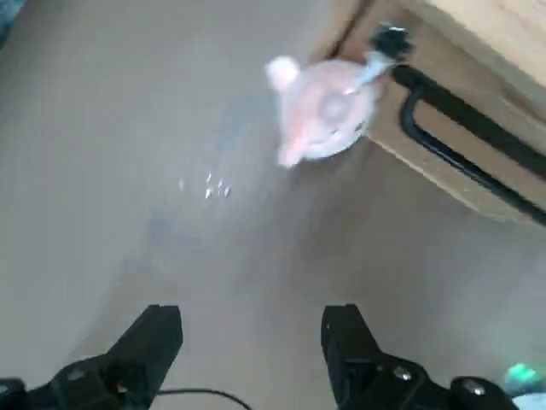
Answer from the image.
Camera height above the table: 49.0 centimeters
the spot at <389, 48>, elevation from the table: 28.8 centimeters
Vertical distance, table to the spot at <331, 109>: 25.9 centimeters
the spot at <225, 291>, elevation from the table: 0.0 centimeters
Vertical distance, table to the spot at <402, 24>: 30.1 centimeters
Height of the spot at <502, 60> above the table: 33.1 centimeters
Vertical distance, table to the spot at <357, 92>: 26.9 centimeters
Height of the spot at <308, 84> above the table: 24.4 centimeters
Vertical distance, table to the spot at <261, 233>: 0.0 centimeters
